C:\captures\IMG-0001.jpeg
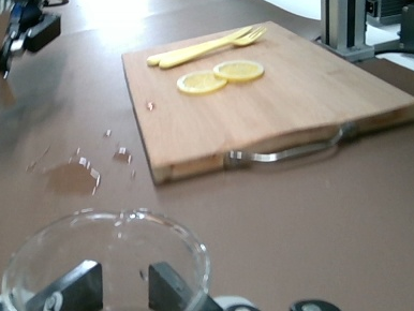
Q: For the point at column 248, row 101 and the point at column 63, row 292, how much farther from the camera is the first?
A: 28.6 cm
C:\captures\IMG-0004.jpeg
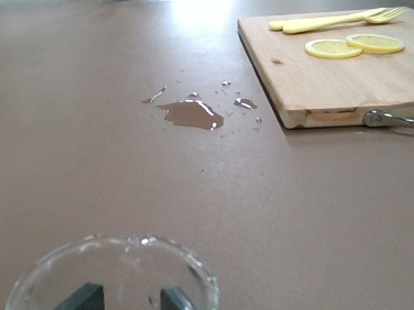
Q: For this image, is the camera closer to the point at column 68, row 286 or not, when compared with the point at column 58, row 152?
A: Yep
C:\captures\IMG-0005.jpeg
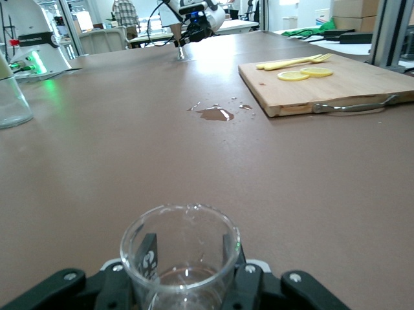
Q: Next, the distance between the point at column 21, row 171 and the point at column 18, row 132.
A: 18.0 cm
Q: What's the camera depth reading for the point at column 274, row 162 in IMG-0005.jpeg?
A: 25.5 cm
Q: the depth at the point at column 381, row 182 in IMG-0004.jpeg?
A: 28.2 cm
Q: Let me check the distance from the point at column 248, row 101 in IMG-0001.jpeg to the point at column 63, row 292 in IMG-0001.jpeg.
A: 31.5 cm
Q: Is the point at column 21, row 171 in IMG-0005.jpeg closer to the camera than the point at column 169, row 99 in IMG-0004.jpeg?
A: Yep
